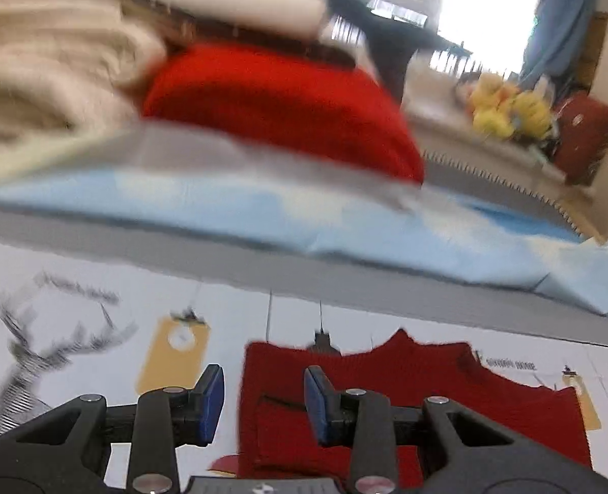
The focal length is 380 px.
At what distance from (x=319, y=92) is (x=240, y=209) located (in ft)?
0.81

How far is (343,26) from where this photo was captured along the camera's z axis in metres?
0.76

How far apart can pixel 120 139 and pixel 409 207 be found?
553 mm

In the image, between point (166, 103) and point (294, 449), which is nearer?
point (294, 449)

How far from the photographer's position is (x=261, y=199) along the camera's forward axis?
64.7 cm

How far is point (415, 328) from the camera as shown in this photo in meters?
0.50

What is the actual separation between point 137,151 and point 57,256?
24.8 cm

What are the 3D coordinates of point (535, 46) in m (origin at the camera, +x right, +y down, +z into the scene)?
(1.151, -1.002, 1.414)

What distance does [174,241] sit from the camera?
0.54 meters

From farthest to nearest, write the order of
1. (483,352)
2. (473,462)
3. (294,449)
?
(483,352), (294,449), (473,462)

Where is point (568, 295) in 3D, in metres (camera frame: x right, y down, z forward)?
(0.564, 0.085, 0.657)

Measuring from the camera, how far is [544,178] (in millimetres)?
1203

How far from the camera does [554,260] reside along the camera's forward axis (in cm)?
72.4

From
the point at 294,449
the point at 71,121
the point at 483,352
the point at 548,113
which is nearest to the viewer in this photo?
the point at 294,449

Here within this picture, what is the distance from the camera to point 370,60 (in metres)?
0.81

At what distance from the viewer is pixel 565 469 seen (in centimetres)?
5.4

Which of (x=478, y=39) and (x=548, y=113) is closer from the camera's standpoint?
(x=548, y=113)

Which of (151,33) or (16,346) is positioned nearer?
(16,346)

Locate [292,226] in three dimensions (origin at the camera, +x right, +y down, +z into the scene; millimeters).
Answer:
(-18, -34, 612)

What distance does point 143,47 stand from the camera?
0.62 m

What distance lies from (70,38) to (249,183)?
0.49 metres

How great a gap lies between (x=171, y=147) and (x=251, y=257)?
0.26m

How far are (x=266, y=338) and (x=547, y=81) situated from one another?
1.81 meters
